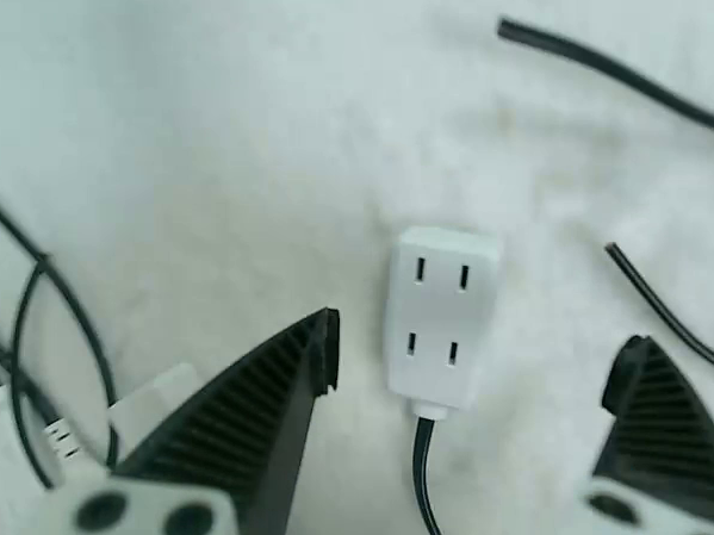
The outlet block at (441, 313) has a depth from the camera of 0.16 metres.
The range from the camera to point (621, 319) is 0.15 metres.
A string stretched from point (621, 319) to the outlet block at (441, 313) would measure 0.05 metres.
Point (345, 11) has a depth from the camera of 0.15 metres.
